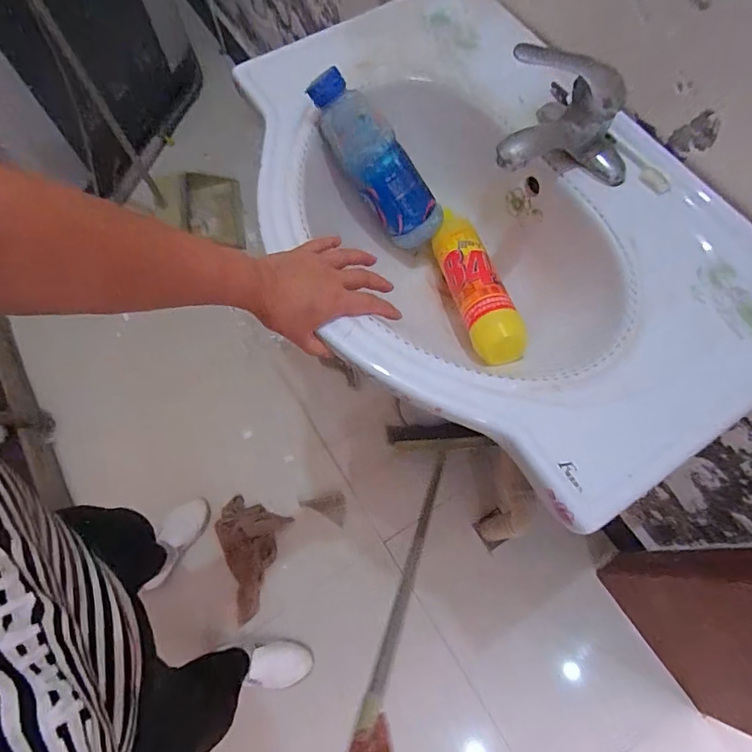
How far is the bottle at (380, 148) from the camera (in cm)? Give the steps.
Edges: (319, 75), (425, 243)
Actual span ≈ 23.5 cm
Span in pixels = √((425 - 319)² + (243 - 75)²) = 199 px
Focal length ≈ 480 px
Depth = focal length · actual span / span in pixels = 480 · 23.5 / 199 = 56.7 cm
